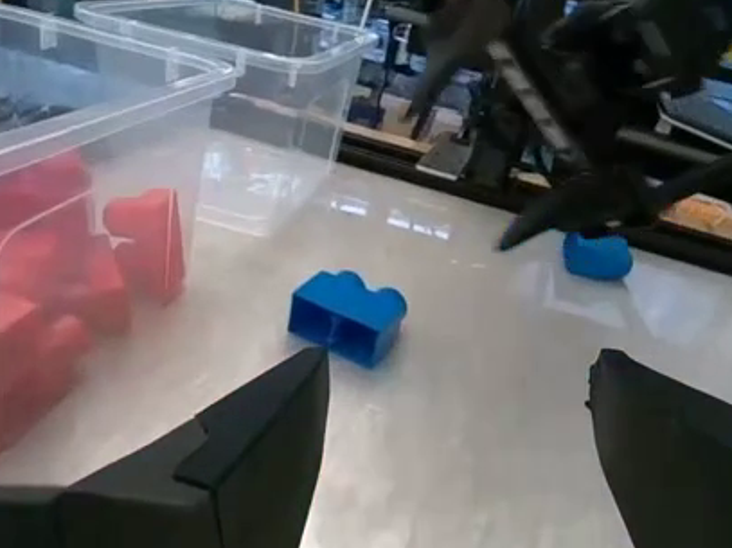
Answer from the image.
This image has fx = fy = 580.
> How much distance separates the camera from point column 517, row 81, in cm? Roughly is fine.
32 centimetres.
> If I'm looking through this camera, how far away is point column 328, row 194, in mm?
That's 585 millimetres.
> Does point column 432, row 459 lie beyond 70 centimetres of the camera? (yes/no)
no
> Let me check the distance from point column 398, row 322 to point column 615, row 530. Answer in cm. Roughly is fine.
approx 17 centimetres
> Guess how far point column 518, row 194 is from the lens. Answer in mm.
Around 649 millimetres.
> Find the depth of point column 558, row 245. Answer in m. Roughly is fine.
Roughly 0.58 metres from the viewpoint.
